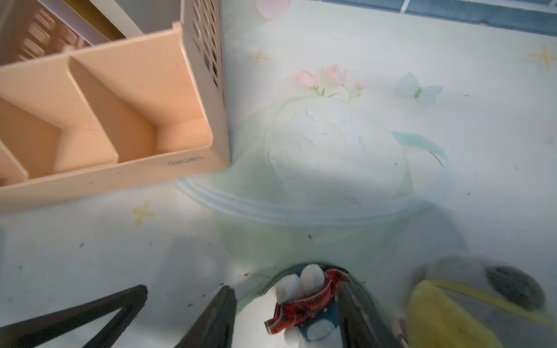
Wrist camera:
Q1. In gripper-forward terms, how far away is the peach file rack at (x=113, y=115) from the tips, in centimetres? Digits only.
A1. 10.0

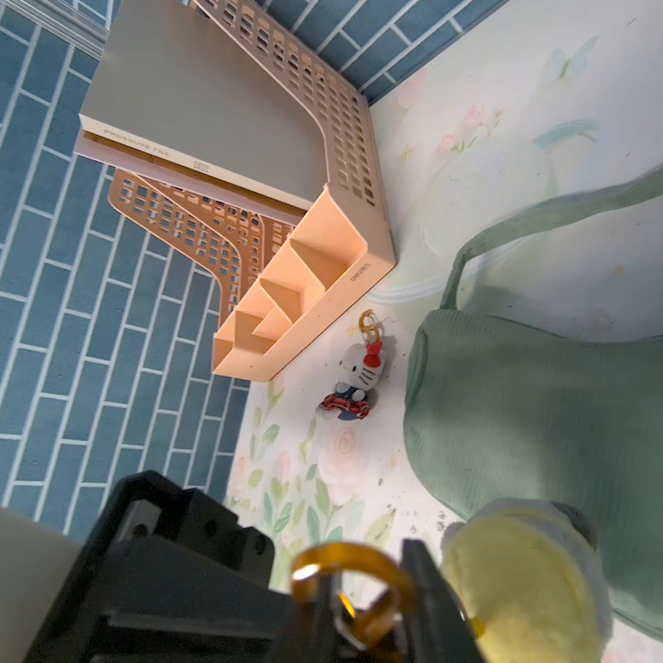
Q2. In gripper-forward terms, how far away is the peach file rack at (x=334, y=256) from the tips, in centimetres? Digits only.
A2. 40.7

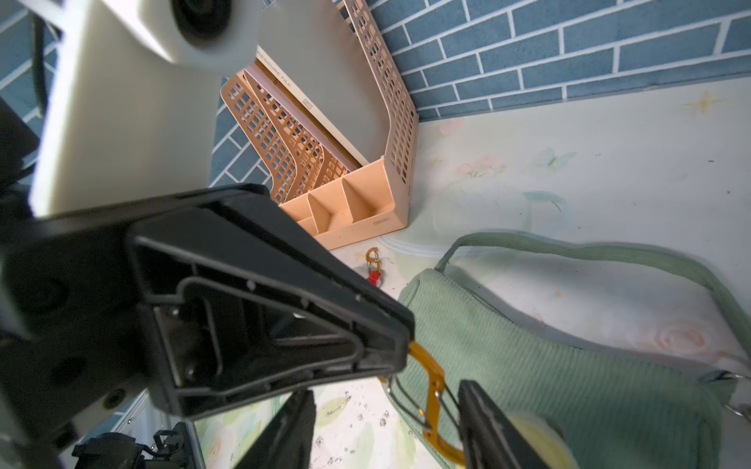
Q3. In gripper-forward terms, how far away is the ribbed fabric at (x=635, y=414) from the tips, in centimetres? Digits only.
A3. 6.0

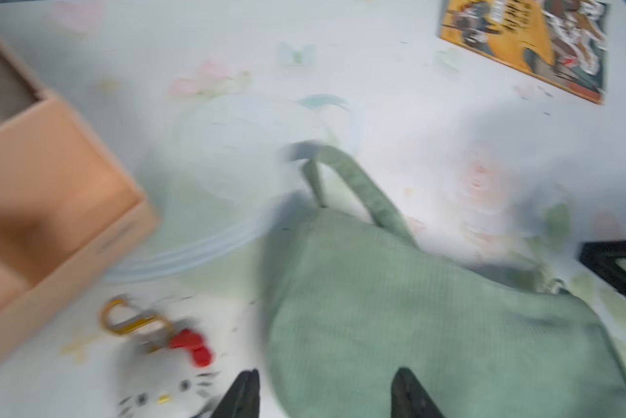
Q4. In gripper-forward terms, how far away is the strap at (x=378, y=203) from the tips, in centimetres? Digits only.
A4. 21.0

